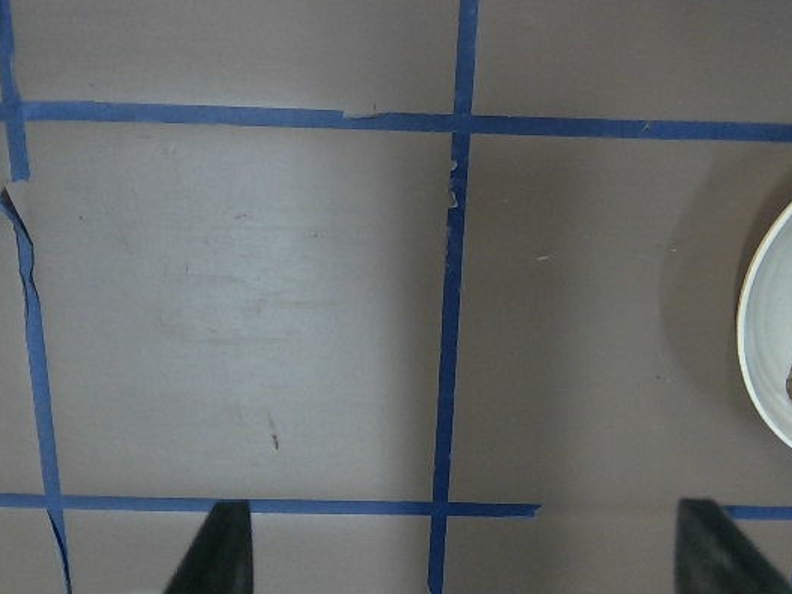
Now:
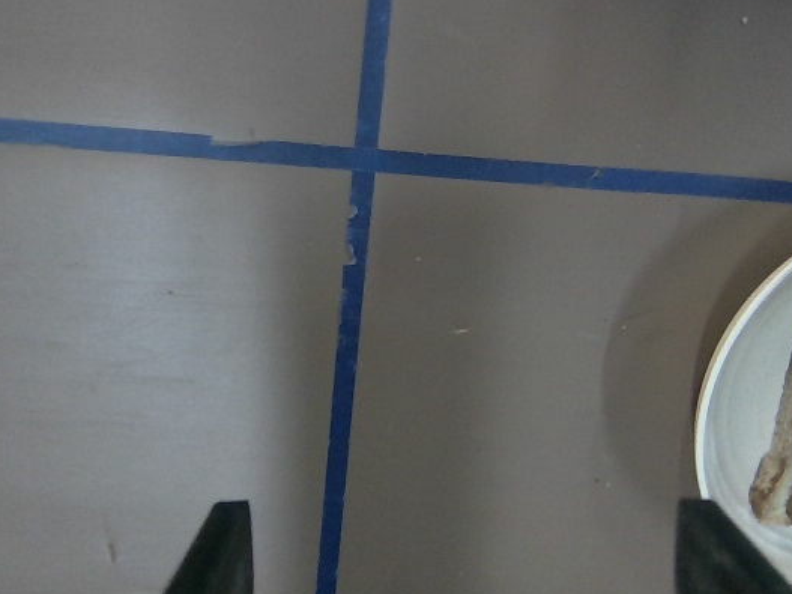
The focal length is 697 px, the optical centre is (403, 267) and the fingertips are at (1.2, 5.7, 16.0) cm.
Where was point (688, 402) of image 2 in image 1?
[730, 309]
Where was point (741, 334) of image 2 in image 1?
[769, 251]
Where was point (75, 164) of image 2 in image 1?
[243, 138]
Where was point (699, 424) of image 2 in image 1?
[739, 323]
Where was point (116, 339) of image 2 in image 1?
[275, 273]
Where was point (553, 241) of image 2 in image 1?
[614, 182]
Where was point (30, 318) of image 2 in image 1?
[211, 258]
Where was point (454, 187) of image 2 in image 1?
[533, 142]
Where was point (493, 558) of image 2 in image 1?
[573, 445]
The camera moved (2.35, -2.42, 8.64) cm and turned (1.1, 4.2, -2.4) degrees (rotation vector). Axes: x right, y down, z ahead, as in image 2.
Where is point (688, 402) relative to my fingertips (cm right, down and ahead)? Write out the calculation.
Same point in image 1: (730, 309)
Lens distortion: small
With the camera's turn undone = (730, 309) rotated by (-1.1, -4.2, 2.4) degrees = (668, 333)
Shift in y = 333 − 402 = -69 px
Pixels from centre = 333 − 267 = 66 px
Depth = (focal length × move down − pixels from centre × move ahead) / shift = (697 × (-2.42) − 66 × 8.64) / (-69) = (-1686.74 − 570.24) / (-69) = -2256.98 / (-69) = 32.7 cm
Right of the camera = (x − centre x) × depth / focal length = (688 − 403) × 32.7 / 697 = 13.4 cm
Down from the camera = (y − centre y) × depth / focal length = (402 − 267) × 32.7 / 697 = 6.3 cm
Offset = (right, down, depth) − fingertips = (13.4, 6.3, 32.7) − (1.2, 5.7, 16.0) = (12.2, 0.6, 16.7) cm
Between the fingers? no
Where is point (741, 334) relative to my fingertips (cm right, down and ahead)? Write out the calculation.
Same point in image 1: (769, 251)
Lens distortion: small
With the camera's turn undone = (769, 251) rotated by (-1.1, -4.2, 2.4) degrees = (706, 278)
Shift in y = 278 − 334 = -56 px
Pixels from centre = 278 − 267 = 11 px
Depth = (focal length × move down − pixels from centre × move ahead) / shift = (697 × (-2.42) − 11 × 8.64) / (-56) = (-1686.74 − 95.04) / (-56) = -1781.78 / (-56) = 31.8 cm
Right of the camera = (x − centre x) × depth / focal length = (741 − 403) × 31.8 / 697 = 15.4 cm
Down from the camera = (y − centre y) × depth / focal length = (334 − 267) × 31.8 / 697 = 3.1 cm
Offset = (right, down, depth) − fingertips = (15.4, 3.1, 31.8) − (1.2, 5.7, 16.0) = (14.2, -2.6, 15.8) cm
Between the fingers? no
